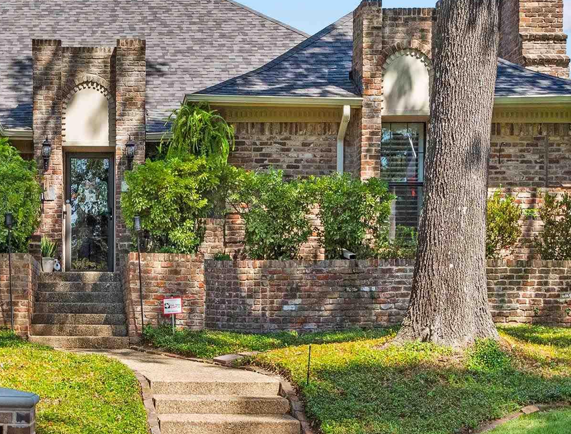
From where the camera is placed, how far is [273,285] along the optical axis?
1647 cm

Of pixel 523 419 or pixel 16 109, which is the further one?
pixel 16 109

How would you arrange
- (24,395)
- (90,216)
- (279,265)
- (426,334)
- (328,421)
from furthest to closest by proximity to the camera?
1. (90,216)
2. (279,265)
3. (426,334)
4. (328,421)
5. (24,395)

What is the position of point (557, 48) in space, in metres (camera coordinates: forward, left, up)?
(21.84, -5.29, 3.34)

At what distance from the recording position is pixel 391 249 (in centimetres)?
1719

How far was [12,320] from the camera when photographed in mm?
15485

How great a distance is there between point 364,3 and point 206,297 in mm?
6399

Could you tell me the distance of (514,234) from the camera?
18.0 metres

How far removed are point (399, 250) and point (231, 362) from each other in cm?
486

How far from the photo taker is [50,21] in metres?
23.0

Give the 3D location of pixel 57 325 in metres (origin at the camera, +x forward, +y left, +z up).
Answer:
(15.96, 3.50, -1.68)

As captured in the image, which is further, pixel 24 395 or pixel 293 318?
pixel 293 318

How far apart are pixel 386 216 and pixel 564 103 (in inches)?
174

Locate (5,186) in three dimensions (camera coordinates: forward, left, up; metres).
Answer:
(15.69, 4.25, 0.47)

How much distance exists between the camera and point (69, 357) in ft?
42.5

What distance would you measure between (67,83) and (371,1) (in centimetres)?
566

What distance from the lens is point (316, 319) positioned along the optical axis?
1654cm

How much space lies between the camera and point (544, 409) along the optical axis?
36.8 feet

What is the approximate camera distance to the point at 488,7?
13083mm

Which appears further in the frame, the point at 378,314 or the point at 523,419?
the point at 378,314

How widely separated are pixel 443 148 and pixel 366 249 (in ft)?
14.0

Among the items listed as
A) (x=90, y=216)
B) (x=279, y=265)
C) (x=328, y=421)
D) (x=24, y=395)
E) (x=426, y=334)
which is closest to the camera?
(x=24, y=395)

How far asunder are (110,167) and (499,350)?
9.05 m
